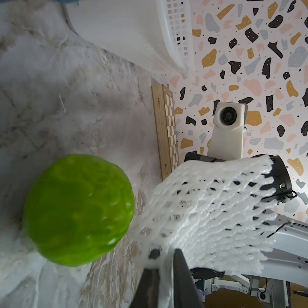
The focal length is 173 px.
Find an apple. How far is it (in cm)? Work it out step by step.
Location: (76, 210)
Edge pixels: (39, 178), (119, 242)
Size in the image = √((119 − 39)² + (242 − 178)²) = 102 px
Physical size ≈ 6.4 cm
Distance = focal length × physical size ÷ size in the image = 173 × 6.4 ÷ 102 = 10.9 cm
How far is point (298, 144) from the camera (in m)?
0.623
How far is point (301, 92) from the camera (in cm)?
58.4
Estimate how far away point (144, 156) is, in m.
0.349
